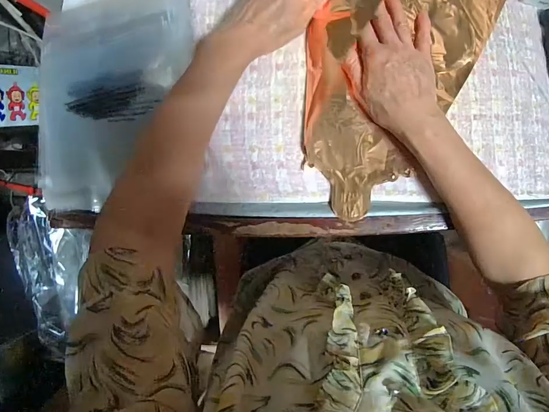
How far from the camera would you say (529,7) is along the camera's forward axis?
33.1 cm

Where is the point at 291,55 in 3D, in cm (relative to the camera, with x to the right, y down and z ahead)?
(1.8, -17.0, 38.6)

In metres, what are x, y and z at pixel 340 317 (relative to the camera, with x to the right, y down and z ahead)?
(0.051, 0.090, 0.276)

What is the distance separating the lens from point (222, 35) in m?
0.328

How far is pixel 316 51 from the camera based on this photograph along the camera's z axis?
371mm

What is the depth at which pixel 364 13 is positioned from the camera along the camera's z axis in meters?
0.353

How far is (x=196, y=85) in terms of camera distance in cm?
32.8

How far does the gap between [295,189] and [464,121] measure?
0.210 m

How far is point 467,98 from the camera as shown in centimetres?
36.1

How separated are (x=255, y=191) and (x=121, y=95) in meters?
0.199

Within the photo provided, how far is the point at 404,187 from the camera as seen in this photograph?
14.99 inches

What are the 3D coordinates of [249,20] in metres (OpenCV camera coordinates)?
(-0.030, -0.188, 0.336)

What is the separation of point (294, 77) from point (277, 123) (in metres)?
0.056

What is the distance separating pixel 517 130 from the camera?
0.354 metres

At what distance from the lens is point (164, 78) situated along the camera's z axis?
15.25 inches
